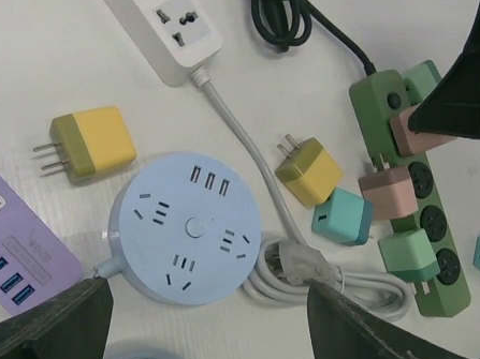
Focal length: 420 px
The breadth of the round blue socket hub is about 0.11 m.
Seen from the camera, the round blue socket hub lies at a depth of 0.29 m.
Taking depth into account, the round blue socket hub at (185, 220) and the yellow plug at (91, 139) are 0.08 m apart.
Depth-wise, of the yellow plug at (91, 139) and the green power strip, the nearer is the yellow plug.
